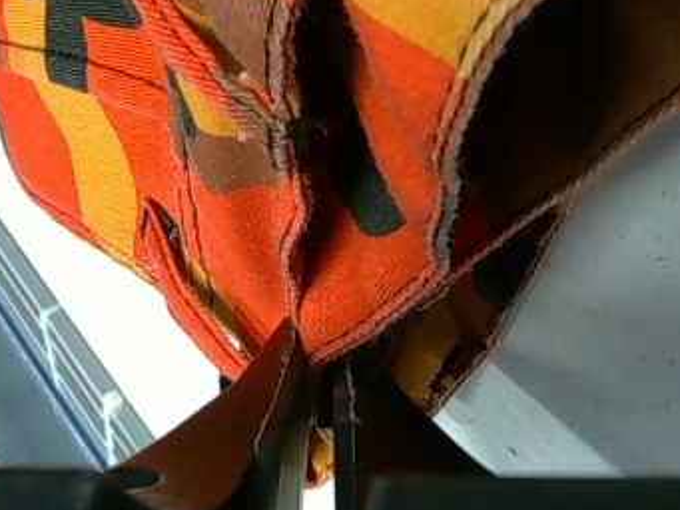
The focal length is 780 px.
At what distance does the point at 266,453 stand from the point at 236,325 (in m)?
0.068

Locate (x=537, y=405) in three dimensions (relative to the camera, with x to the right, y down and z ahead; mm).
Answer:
(36, 27, 142)

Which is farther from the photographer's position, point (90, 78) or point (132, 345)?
point (132, 345)

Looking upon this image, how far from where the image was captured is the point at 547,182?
0.093m

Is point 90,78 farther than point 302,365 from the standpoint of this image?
Yes

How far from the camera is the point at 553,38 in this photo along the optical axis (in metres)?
0.088

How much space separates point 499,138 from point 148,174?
0.294ft

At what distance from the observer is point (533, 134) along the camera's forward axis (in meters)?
0.093

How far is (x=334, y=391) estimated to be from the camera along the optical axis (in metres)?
0.105

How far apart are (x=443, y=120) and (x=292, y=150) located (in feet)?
0.099

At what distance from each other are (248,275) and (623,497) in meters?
0.105

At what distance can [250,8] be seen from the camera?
80 mm

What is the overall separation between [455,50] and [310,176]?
0.129 feet

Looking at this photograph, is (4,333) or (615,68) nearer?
(615,68)

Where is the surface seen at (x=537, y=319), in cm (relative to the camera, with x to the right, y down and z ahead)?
(3.4, 1.1, 13.3)

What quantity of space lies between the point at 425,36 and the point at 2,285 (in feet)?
1.619

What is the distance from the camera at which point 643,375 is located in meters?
0.120

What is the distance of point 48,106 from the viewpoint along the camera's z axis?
0.180 m

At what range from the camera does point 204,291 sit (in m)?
0.157

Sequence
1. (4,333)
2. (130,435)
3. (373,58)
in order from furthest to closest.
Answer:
(4,333) → (130,435) → (373,58)

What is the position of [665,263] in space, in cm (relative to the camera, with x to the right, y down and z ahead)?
(4.6, 0.1, 10.9)

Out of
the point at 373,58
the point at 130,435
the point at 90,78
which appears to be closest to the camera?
the point at 373,58

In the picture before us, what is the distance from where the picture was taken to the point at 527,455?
0.150 meters
